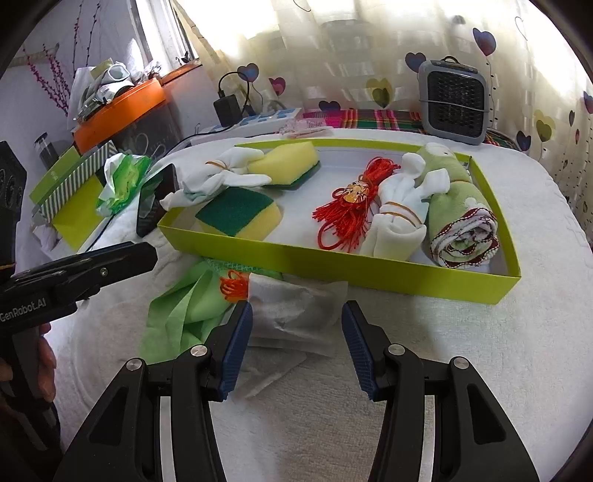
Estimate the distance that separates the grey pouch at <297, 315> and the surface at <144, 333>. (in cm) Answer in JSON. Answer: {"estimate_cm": 14}
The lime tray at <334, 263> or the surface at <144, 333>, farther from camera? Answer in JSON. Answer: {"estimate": "surface at <144, 333>"}
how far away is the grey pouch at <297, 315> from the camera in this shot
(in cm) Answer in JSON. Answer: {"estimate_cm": 12}
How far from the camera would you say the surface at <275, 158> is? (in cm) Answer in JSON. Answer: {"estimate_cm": 21}
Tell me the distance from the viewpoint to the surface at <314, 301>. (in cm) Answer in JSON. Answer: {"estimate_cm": 12}
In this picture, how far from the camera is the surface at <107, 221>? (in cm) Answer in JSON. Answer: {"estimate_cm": 32}
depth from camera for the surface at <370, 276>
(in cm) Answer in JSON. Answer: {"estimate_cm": 13}
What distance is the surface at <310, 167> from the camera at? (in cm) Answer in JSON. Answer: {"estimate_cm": 21}
